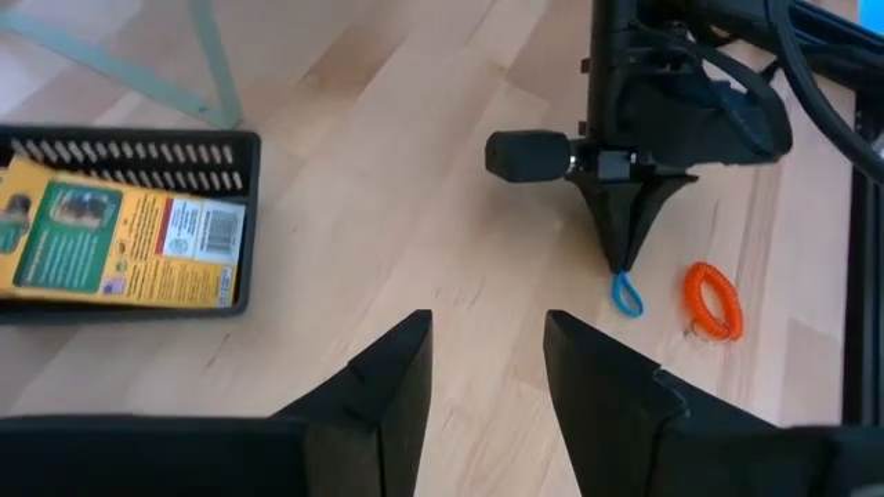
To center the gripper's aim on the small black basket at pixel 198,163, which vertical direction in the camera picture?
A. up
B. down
A. up
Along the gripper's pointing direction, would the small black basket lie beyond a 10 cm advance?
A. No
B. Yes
B. Yes
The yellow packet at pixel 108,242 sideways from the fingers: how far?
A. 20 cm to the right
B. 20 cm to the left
B. 20 cm to the left
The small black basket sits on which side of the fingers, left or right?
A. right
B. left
B. left
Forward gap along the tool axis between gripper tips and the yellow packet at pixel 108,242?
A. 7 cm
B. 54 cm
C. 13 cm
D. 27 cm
C. 13 cm
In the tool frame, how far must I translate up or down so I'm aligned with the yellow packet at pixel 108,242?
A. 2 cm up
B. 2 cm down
B. 2 cm down
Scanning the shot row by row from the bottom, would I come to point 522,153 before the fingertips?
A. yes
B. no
B. no
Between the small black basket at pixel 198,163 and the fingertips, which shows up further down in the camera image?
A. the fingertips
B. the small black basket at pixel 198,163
A. the fingertips
